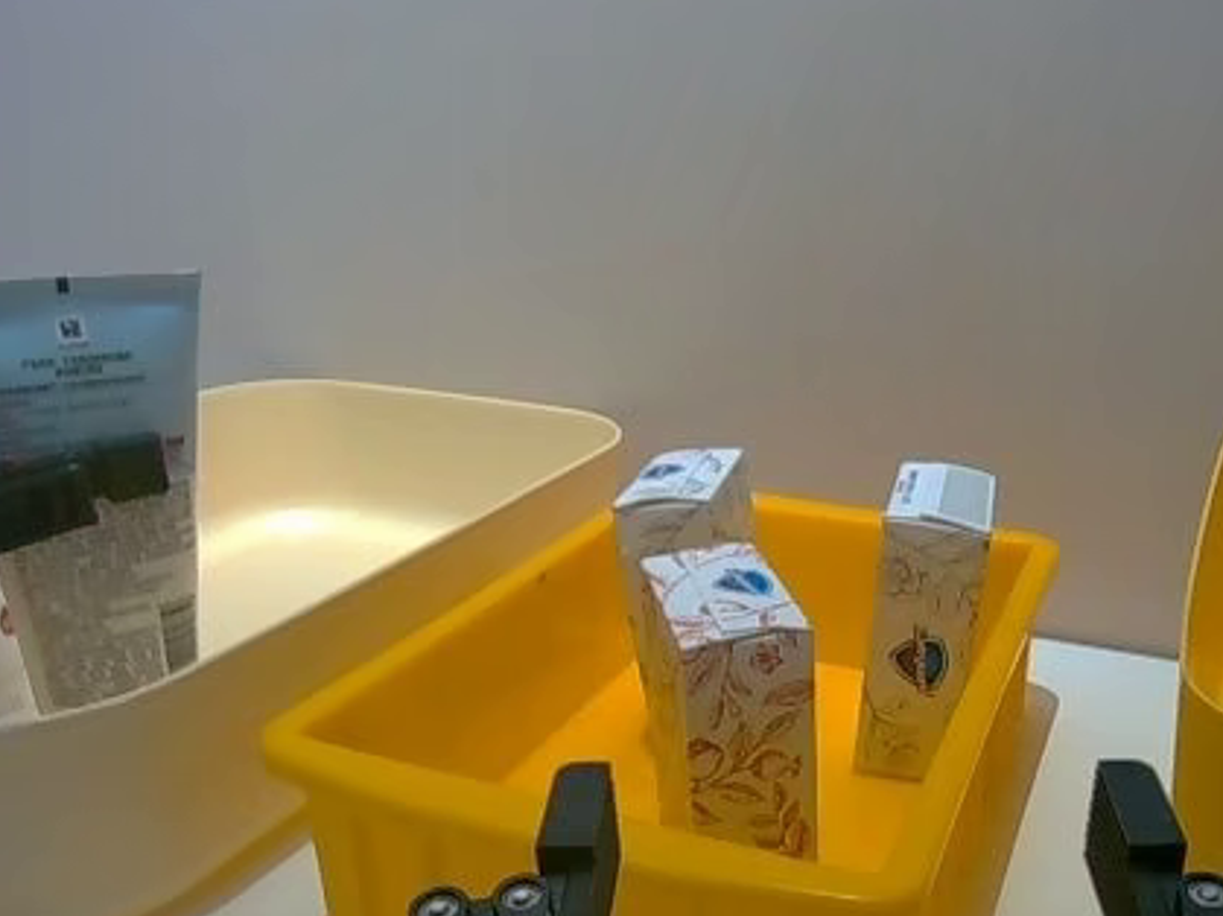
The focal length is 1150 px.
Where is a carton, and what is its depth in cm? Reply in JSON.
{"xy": [938, 523], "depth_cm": 37.1}
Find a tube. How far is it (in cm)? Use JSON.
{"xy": [51, 366], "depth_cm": 35.2}
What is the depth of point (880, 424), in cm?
53.0
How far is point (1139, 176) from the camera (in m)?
0.45
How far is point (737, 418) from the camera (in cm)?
55.5
